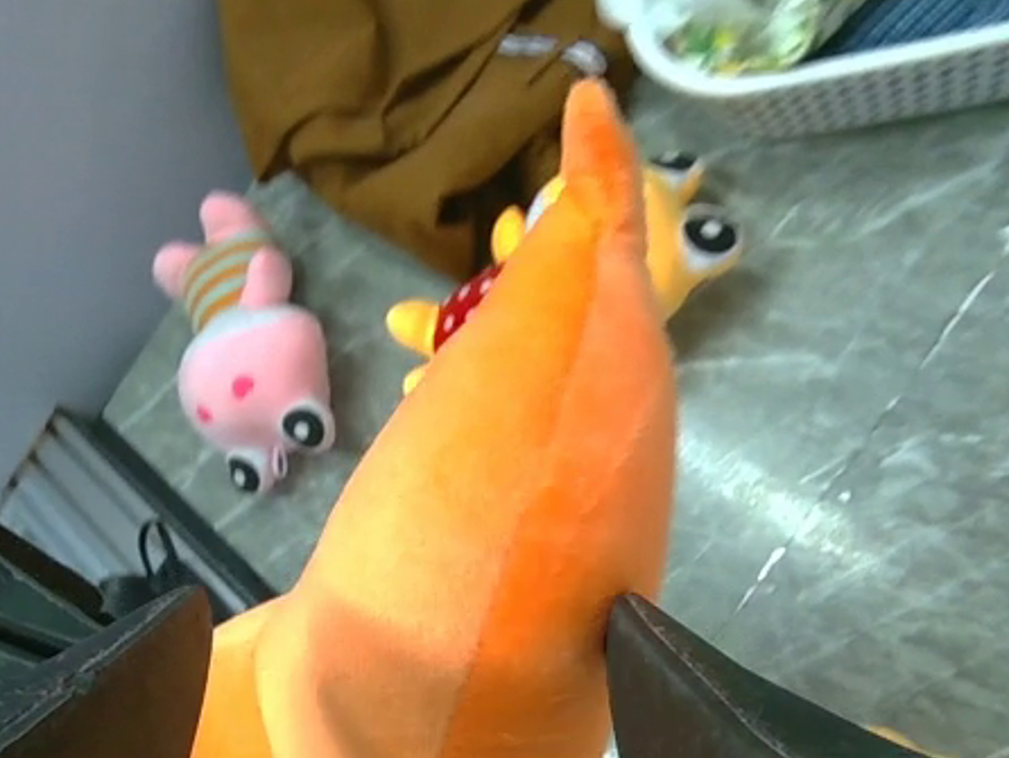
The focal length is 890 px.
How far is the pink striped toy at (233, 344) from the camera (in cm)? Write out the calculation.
True span ≈ 9.4 cm
Edge pixels: (180, 370), (304, 310)
Span in the image = √((304 - 180)² + (370 - 310)²) = 138 px
Depth = focal length × true span / span in the image = 890 × 9.4 / 138 = 60.6 cm
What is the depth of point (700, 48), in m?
0.477
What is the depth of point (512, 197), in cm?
56.2
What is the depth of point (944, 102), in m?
0.466
